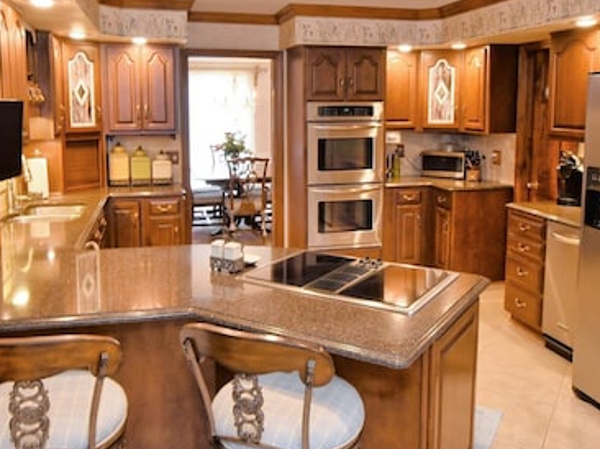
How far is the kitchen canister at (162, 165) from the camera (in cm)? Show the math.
Endpoints: (162, 150), (161, 184)
True span ≈ 30.7 cm
Span in the image = √((162 - 161)² + (184 - 150)²) = 34 px
Focal length ≈ 560 px
Distance from the camera = focal length × true span / span in the image = 560 × 30.7 / 34 = 505.6 cm
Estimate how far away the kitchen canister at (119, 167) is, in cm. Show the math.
Endpoints: (118, 143), (118, 185)
True span ≈ 38.1 cm
Span in the image = 185 - 143 = 42 px
Distance from the camera = focal length × true span / span in the image = 560 × 38.1 / 42 = 508.0 cm
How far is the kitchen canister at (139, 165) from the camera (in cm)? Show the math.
Endpoints: (140, 146), (140, 184)
True span ≈ 34.6 cm
Span in the image = 184 - 146 = 38 px
Distance from the camera = focal length × true span / span in the image = 560 × 34.6 / 38 = 509.9 cm
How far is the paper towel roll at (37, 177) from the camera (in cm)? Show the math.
Endpoints: (40, 156), (42, 198)
True span ≈ 31.7 cm
Span in the image = √((42 - 40)² + (198 - 156)²) = 42 px
Distance from the camera = focal length × true span / span in the image = 560 × 31.7 / 42 = 422.7 cm
